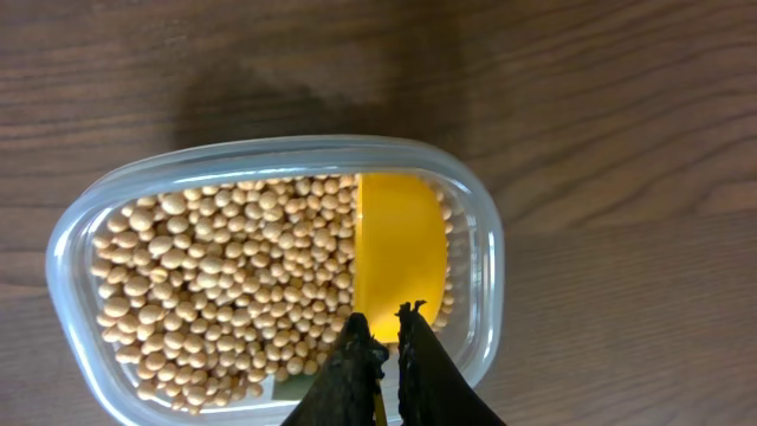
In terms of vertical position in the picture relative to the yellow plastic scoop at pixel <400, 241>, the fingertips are further down.
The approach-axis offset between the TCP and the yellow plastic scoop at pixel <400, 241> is 2.5 in.
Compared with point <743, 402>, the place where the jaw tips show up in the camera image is higher.
